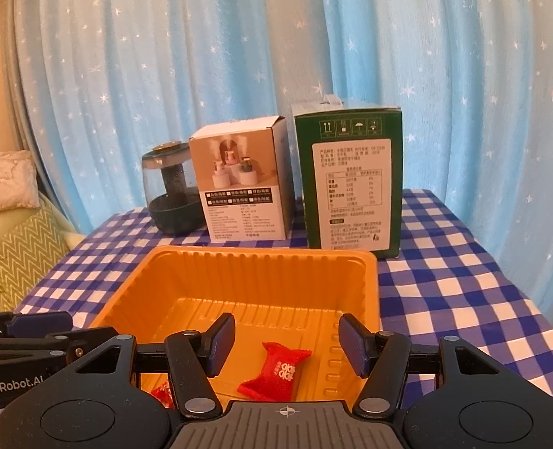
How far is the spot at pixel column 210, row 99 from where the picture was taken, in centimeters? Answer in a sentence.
In this image, the depth of the spot at pixel column 210, row 99 is roughly 70.3 centimeters.
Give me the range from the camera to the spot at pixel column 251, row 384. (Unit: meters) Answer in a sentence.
The spot at pixel column 251, row 384 lies at roughly 0.231 meters from the camera.
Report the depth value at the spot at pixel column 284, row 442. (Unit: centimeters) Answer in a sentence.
The distance between the lens and the spot at pixel column 284, row 442 is 4.3 centimeters.
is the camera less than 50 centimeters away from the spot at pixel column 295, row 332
Yes.
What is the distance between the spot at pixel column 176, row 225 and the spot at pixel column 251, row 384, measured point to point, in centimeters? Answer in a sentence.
The direct distance between the spot at pixel column 176, row 225 and the spot at pixel column 251, row 384 works out to 36.7 centimeters.
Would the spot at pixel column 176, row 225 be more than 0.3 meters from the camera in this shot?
Yes.
